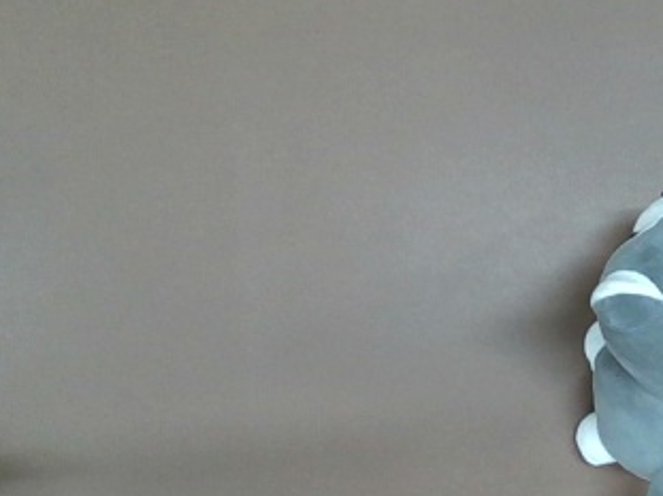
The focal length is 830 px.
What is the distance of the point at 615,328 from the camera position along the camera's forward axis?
0.459 m

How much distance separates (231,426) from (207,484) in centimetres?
4.8

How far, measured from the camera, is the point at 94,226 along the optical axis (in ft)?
2.149

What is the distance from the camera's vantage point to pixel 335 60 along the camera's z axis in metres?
0.639

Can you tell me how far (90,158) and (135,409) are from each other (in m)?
0.191

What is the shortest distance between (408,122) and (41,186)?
279 mm

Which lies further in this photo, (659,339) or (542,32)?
(542,32)

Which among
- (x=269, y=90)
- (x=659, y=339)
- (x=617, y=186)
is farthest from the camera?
(x=269, y=90)

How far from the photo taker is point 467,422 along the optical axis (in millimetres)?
605

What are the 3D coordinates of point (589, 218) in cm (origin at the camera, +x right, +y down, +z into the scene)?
(19.2, -2.3, 60.4)

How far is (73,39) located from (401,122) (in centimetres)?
25.2

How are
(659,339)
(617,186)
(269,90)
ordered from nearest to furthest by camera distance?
(659,339) < (617,186) < (269,90)

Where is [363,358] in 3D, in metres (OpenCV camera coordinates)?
(0.025, 0.084, 0.619)

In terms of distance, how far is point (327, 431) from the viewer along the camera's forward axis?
0.619m

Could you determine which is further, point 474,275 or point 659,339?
point 474,275

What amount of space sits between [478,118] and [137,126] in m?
0.254

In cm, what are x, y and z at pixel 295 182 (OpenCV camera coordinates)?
(-2.5, -4.8, 63.6)

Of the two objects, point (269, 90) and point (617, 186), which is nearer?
point (617, 186)

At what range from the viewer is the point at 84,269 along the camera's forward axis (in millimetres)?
654

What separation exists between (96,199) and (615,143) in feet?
1.277

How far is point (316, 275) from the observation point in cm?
62.9

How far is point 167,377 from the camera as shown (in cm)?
63.9

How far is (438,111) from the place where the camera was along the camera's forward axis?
0.626 m
